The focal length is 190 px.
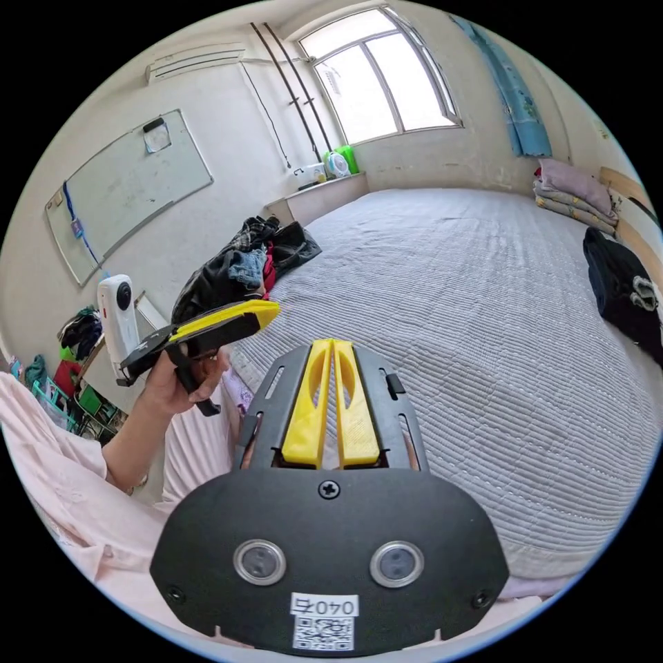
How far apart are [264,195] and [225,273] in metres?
1.64

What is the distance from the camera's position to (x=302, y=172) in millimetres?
1681

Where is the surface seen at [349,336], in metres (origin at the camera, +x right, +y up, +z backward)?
(0.032, 0.007, -0.405)

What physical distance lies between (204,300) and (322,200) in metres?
1.75

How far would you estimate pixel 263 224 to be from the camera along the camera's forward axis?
0.83 m

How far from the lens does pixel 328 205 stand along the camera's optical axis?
1800mm

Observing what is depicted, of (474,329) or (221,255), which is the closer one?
(474,329)

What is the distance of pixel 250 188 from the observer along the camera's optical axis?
149.3 centimetres

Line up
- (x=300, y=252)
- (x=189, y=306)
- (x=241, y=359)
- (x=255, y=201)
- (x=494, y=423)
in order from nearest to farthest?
1. (x=494, y=423)
2. (x=241, y=359)
3. (x=189, y=306)
4. (x=300, y=252)
5. (x=255, y=201)

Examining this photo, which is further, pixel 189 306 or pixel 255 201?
pixel 255 201

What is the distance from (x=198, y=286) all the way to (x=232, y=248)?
230 millimetres

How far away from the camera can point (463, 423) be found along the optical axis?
22.0 centimetres

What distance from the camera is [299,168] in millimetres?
1692

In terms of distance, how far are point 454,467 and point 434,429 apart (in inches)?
2.35

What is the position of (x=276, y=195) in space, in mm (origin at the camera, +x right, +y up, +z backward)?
(-628, 1567, -1697)

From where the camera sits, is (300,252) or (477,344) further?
(300,252)

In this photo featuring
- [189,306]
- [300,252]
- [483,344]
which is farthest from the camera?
[300,252]

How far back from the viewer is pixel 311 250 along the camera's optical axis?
2.904 feet

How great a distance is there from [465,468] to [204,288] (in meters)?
0.88

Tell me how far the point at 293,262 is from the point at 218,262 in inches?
12.91

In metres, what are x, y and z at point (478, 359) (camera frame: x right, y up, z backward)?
(0.244, -0.033, -0.274)

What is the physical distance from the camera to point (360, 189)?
1.99 metres

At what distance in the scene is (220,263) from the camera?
2.158 ft
